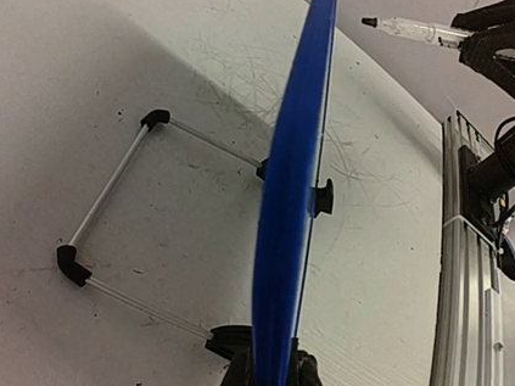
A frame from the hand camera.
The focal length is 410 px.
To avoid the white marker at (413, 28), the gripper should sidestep left.
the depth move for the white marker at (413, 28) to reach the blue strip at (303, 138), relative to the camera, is closer
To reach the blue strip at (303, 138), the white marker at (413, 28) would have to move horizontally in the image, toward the left.
